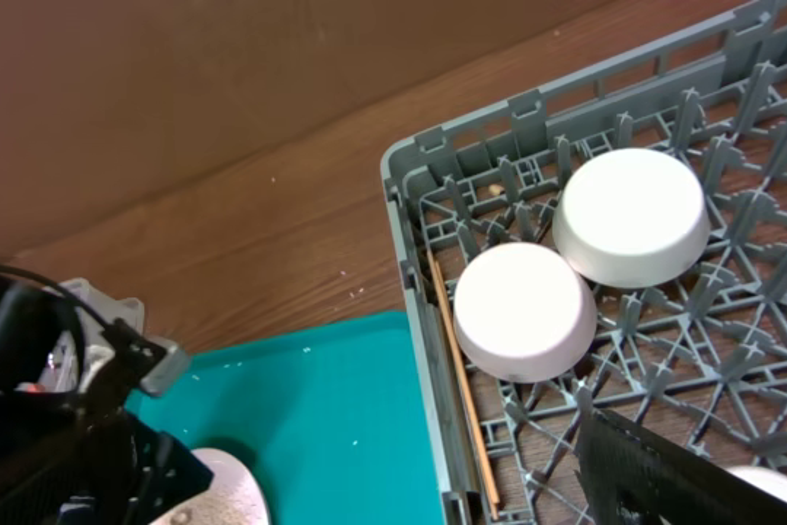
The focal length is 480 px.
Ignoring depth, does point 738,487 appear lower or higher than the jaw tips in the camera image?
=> Lower
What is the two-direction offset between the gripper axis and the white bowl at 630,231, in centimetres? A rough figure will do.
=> Right by 21 centimetres, then down by 6 centimetres
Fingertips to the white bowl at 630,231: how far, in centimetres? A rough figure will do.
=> 34 centimetres
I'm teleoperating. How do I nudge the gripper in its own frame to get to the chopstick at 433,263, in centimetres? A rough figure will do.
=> Right by 8 centimetres, then down by 14 centimetres, then forward by 38 centimetres
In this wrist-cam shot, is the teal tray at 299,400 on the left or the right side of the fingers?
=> Left
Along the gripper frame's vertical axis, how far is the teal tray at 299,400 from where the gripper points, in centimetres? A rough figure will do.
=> Down by 28 centimetres
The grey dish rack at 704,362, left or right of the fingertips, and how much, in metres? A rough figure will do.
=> Right by 0.28 metres
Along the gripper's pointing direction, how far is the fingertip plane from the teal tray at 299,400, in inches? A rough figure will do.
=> 13 inches
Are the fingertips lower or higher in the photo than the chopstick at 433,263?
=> Lower
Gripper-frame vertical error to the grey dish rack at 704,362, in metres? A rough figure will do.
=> Down by 0.16 metres
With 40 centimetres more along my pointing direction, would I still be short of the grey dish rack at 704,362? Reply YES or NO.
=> NO
